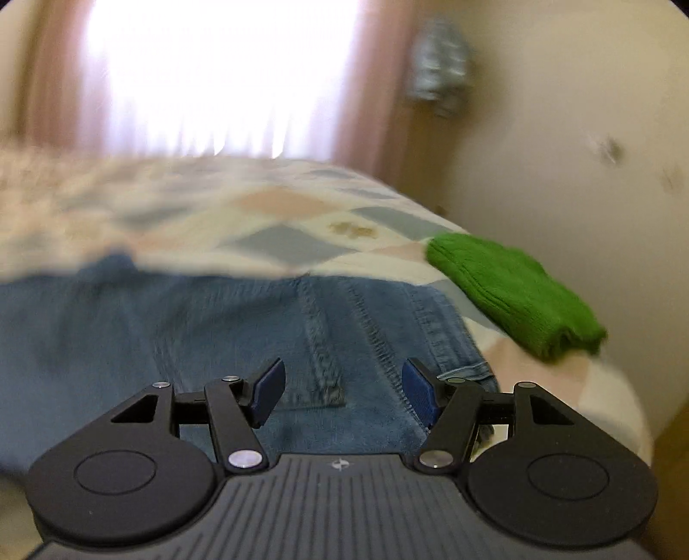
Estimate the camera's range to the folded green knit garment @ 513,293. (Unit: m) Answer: It's 0.347 metres away.
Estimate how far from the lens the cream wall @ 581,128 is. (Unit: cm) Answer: I'd say 97.5 centimetres.
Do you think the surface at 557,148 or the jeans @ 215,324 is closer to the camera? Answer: The jeans @ 215,324 is nearer the lens.
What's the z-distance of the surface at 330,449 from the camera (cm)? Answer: Roughly 15.0 centimetres from the viewpoint.
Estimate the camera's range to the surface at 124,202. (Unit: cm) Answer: Approximately 49.7 centimetres.
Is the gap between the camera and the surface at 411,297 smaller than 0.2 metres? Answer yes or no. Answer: no
